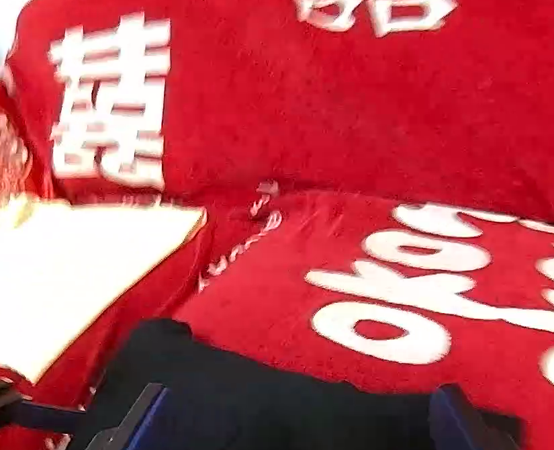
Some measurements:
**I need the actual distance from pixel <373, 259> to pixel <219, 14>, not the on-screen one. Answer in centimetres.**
Somewhere around 42.2 cm.

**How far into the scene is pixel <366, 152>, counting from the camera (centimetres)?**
Somewhere near 49.7 cm.

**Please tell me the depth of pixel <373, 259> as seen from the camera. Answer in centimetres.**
It's roughly 43.2 cm from the lens.

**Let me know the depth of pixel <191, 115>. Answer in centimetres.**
It's 62.1 cm away.

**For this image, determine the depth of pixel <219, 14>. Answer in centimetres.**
Roughly 56.1 cm from the viewpoint.

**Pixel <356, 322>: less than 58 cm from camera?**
Yes.

